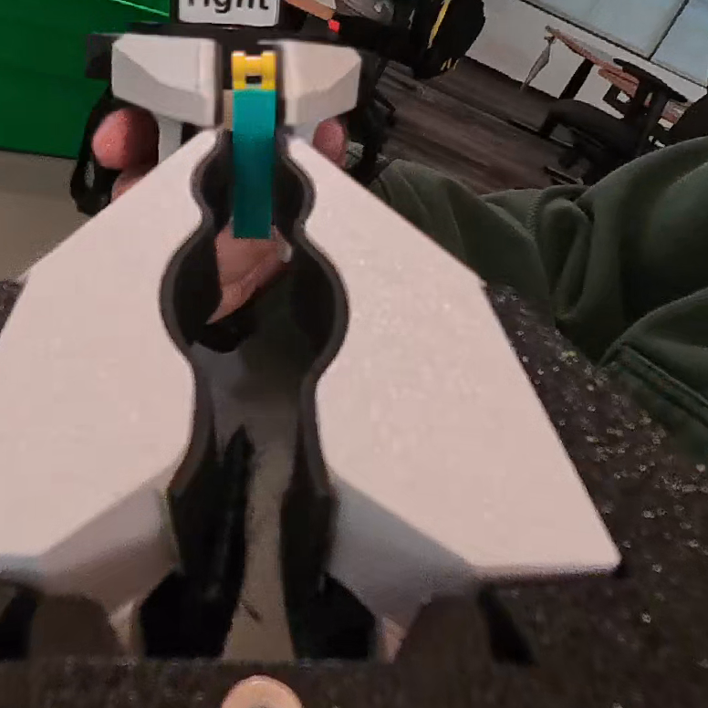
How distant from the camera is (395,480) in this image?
7.5cm

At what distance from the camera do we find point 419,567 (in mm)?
72

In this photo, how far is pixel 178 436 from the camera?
0.248 feet

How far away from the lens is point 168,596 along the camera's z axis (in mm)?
228

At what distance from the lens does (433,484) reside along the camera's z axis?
7.6 cm

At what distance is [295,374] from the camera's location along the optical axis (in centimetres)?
35.5
